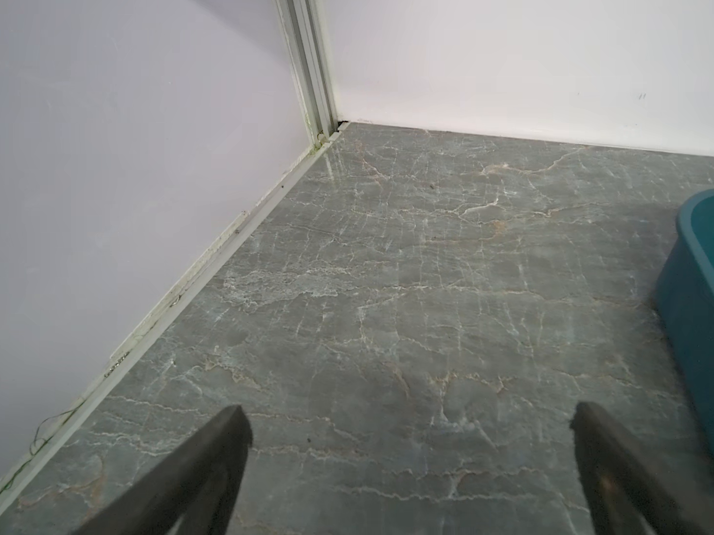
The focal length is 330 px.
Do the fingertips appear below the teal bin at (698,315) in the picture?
yes
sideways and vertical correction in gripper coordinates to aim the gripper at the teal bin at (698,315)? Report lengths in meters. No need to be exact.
0.15 to the right / 0.02 down
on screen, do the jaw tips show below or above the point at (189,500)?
above
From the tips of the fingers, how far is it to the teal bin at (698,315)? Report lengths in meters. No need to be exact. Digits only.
0.17
